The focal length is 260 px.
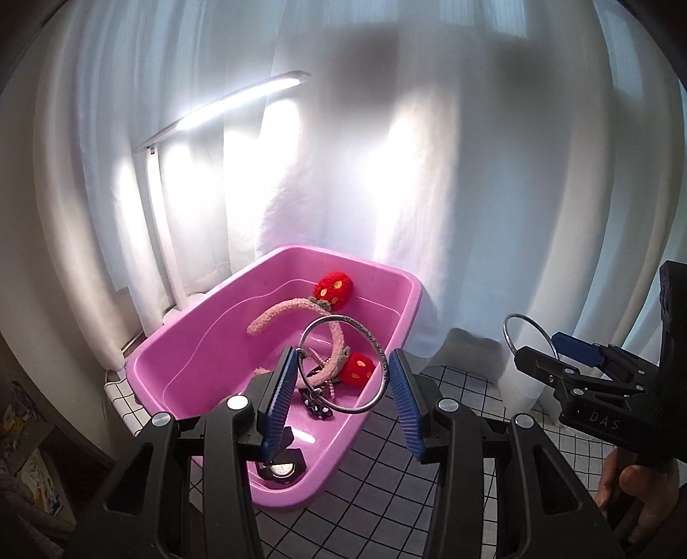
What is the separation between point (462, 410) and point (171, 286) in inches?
24.08

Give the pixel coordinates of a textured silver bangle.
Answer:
(343,317)

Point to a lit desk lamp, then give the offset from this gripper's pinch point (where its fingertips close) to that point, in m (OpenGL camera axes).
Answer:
(223,108), offset (-0.163, 0.278, -0.137)

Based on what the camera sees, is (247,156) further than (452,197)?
Yes

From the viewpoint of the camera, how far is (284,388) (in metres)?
0.092

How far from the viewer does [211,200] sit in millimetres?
524

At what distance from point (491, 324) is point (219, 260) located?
62.5 centimetres

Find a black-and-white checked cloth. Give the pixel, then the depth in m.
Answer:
(386, 494), 0.275 m

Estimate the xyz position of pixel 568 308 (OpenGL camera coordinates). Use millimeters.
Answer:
(283, -27, -241)

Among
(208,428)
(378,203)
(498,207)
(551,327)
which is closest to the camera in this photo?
(208,428)

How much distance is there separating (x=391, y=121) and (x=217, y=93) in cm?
31.3

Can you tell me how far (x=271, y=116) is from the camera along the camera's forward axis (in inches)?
12.46

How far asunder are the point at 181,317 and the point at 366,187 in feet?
1.102

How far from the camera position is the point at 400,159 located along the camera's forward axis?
1.025 ft

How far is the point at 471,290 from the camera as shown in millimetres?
393

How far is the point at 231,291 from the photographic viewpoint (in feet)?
1.168

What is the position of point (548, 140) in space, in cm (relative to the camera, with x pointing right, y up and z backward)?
(27.4, 19.7, -23.1)

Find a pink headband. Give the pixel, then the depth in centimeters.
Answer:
(275, 311), 41.5 centimeters

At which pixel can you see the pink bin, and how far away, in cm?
(193, 326), 30.2 cm

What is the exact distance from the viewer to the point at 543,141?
0.773ft

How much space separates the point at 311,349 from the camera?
1.564 ft
